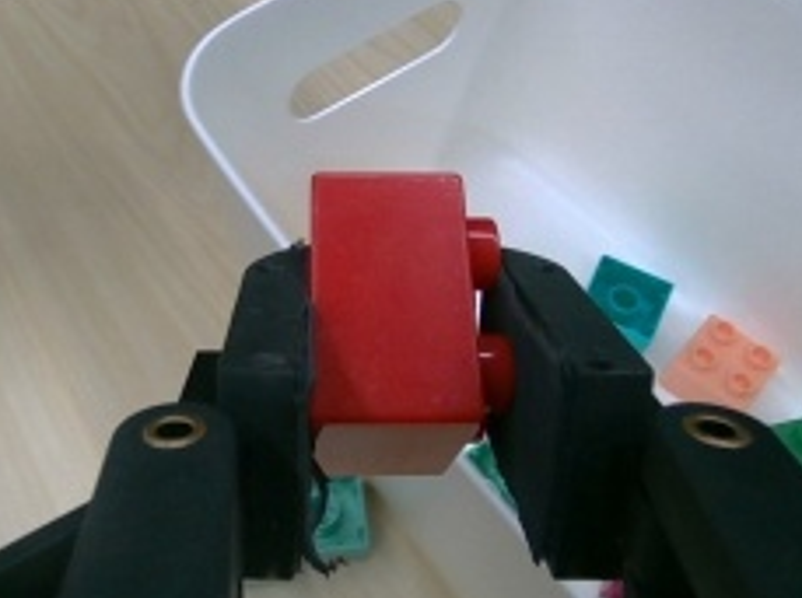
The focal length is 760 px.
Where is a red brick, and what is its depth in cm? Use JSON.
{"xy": [390, 319], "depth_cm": 9.1}
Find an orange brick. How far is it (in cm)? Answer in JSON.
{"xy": [719, 358], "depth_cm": 30.2}
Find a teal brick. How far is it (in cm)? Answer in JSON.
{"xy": [632, 299], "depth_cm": 32.4}
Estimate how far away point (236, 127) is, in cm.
27.2
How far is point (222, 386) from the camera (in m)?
0.074
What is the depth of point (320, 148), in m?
0.314
